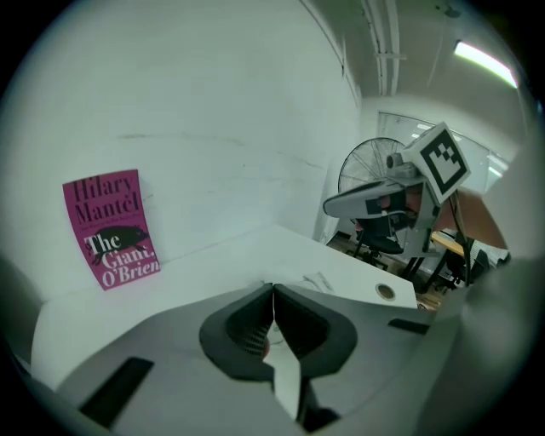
Prompt: i need the depth for point x=260, y=107
A rough figure will do.
Response: ~35 cm.

Prompt: i need the depth for point x=324, y=274
A rough figure will do.
Response: ~32 cm.

Prompt: quick q: point x=202, y=238 under 50 cm from the cam?
Response: Yes.

Prompt: Tell me the distance from the camera to point x=254, y=253. A rough figure will do.
Response: ~39 cm.

Prompt: Can you see whether point x=325, y=145 or point x=308, y=123 is farther from the camera?
Response: Point x=325, y=145.

Prompt: Estimate the distance that separates point x=324, y=274 and point x=254, y=253. A rough figure will do.
Response: ~22 cm.

